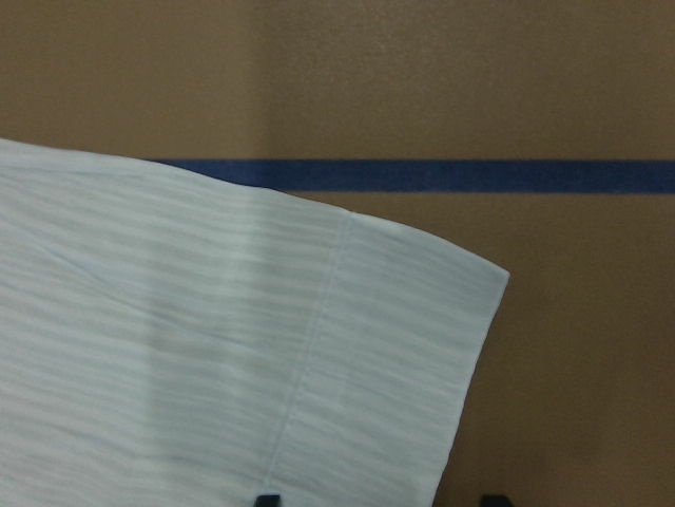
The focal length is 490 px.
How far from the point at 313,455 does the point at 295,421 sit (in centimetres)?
1.2

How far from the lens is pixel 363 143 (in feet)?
0.491

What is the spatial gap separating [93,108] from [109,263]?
50mm

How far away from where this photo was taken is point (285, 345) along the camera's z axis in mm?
152

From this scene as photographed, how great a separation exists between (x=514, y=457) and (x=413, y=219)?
0.078 m

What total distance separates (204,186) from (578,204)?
0.374 ft

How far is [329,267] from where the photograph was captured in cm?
15.1

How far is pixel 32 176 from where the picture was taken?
157mm

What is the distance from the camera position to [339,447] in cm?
15.0

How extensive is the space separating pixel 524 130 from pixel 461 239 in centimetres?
3.8

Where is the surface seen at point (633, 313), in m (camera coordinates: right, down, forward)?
(0.087, 0.018, 0.144)

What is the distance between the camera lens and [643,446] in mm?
144

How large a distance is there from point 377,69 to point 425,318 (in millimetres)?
78

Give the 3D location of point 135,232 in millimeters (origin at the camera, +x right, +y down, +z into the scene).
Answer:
(-65, -6, 155)

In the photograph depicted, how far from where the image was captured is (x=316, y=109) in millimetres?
151

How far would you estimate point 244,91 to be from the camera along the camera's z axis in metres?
0.153

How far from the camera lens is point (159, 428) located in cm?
15.4

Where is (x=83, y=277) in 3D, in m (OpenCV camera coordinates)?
(-0.082, 0.008, 0.156)
